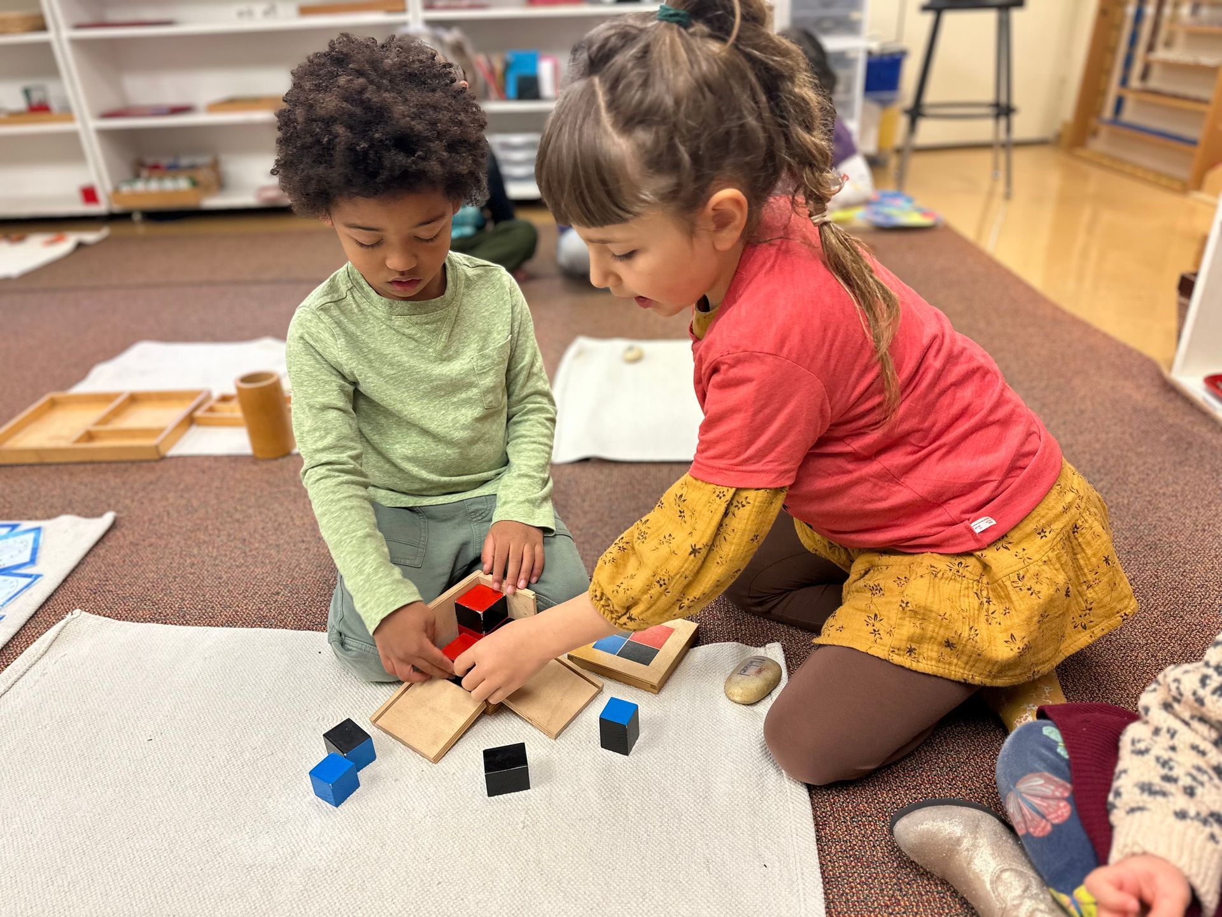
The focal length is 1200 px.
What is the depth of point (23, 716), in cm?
124.7
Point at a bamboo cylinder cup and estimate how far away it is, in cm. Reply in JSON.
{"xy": [265, 414], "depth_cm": 177.6}
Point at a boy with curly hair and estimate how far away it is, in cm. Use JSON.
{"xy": [410, 362], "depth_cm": 129.8}
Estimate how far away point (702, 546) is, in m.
1.056
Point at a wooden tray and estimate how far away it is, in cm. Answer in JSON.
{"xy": [641, 669], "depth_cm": 127.0}
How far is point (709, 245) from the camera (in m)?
1.021
